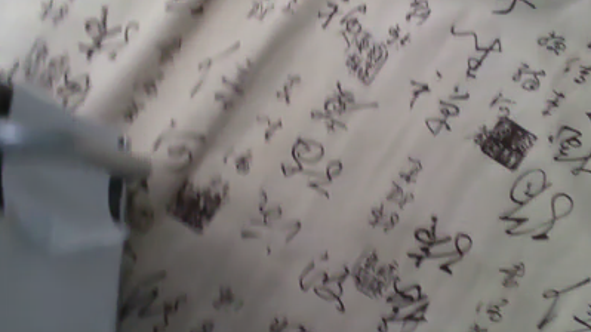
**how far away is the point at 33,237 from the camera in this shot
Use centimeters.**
~30.7 centimetres

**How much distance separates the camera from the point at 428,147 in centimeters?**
~49.1 centimetres

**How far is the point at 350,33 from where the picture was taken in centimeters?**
~50.0 centimetres

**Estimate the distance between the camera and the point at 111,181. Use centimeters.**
~42.7 centimetres

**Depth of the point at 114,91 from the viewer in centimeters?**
~49.6 centimetres

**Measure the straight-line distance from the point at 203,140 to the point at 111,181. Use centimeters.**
~8.5 centimetres

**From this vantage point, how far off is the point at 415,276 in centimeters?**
~48.3 centimetres

